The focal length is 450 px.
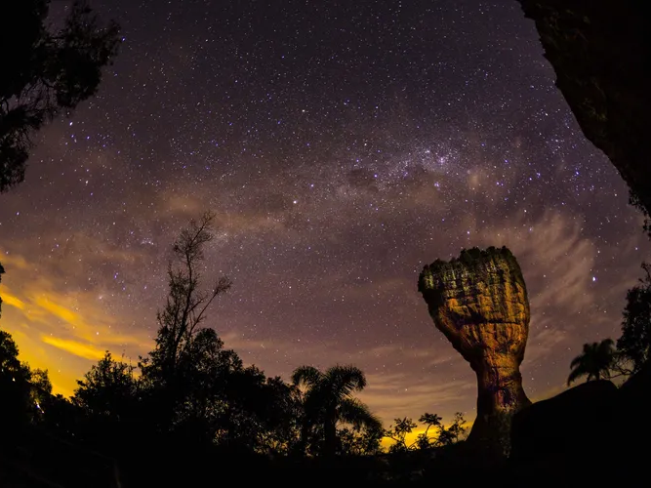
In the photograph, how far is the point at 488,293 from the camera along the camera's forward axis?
2822cm

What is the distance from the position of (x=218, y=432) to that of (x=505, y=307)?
21086 millimetres

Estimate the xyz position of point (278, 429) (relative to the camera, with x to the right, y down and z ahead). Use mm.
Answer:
(-1533, 6066, 14617)

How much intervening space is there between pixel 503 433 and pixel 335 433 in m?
14.3

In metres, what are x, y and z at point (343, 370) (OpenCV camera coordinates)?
(0.66, 4.77, 16.95)

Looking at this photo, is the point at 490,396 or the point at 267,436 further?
the point at 490,396

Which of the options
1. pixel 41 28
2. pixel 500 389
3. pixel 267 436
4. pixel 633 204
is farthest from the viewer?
pixel 500 389

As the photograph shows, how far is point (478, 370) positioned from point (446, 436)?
32.3 ft

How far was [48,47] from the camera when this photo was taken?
31.3 ft

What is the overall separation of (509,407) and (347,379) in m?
15.2

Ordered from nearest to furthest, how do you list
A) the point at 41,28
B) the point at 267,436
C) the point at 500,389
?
the point at 41,28 < the point at 267,436 < the point at 500,389

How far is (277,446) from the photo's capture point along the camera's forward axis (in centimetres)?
1448

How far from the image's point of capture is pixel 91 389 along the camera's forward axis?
11763mm

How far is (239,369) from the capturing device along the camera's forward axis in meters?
13.5

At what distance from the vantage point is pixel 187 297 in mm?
13367

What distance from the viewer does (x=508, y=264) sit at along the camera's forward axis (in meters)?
29.5

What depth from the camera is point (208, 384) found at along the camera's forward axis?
12932mm

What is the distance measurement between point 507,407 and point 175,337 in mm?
21945

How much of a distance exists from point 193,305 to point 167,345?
134cm

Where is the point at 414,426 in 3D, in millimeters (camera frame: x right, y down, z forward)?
(3578, 7352, 18181)

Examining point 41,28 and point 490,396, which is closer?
point 41,28

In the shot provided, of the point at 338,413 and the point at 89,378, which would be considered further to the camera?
the point at 338,413

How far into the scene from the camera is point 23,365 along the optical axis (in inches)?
385
